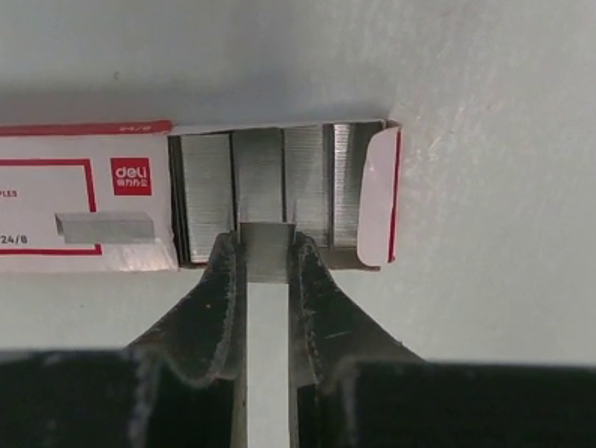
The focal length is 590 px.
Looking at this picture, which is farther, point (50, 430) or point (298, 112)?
point (298, 112)

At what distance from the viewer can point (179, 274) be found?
0.17 meters

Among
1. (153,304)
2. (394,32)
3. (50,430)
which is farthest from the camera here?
(153,304)

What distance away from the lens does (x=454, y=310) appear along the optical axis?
17.5 centimetres

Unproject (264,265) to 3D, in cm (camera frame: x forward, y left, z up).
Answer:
(15.1, 0.8, -1.0)

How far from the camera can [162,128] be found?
5.80 inches

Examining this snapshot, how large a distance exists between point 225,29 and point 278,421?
123 mm

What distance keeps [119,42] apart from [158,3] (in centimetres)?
1.4

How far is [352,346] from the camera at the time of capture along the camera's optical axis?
0.08 metres

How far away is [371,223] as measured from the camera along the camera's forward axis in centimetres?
15.2

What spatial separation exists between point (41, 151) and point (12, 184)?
0.01 meters

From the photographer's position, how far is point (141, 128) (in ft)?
0.48

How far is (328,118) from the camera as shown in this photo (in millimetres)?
152

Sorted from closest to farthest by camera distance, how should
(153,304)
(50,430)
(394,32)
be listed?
1. (50,430)
2. (394,32)
3. (153,304)

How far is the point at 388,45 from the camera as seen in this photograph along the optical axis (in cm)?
14.5

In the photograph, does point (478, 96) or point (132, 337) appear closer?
point (478, 96)

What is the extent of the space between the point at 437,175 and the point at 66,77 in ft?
0.33

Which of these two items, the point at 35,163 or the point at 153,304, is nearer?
the point at 35,163

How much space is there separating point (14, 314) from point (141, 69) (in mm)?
86

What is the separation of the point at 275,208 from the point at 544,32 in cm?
8.0

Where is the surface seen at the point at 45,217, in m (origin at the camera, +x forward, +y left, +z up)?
(0.152, 0.066, 0.002)

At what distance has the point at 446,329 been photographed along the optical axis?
17.7 cm

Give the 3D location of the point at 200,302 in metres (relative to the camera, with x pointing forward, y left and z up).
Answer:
(0.100, 0.017, -0.013)
